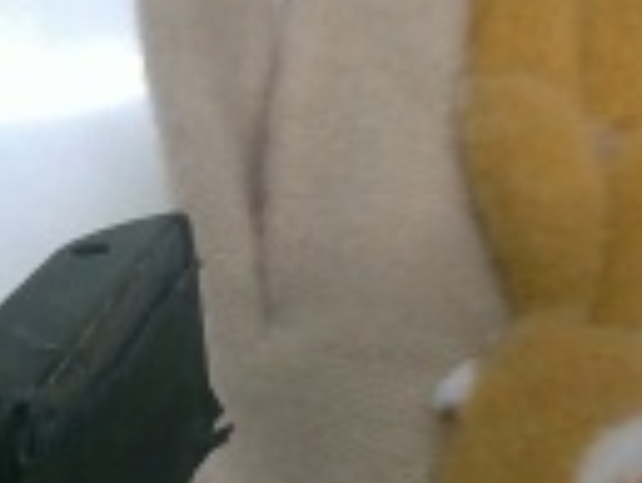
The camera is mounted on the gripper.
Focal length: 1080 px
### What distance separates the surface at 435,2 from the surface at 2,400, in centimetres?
7.7 cm.

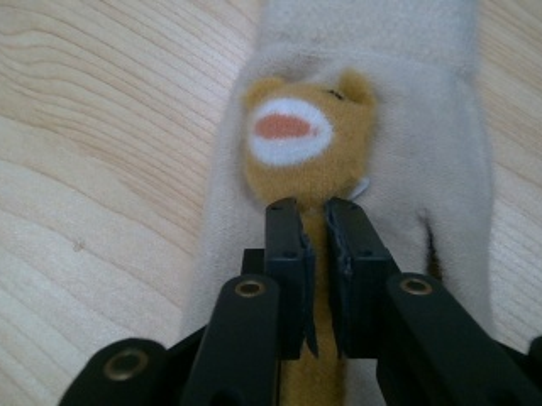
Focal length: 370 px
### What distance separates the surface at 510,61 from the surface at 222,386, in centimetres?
15.1 cm.

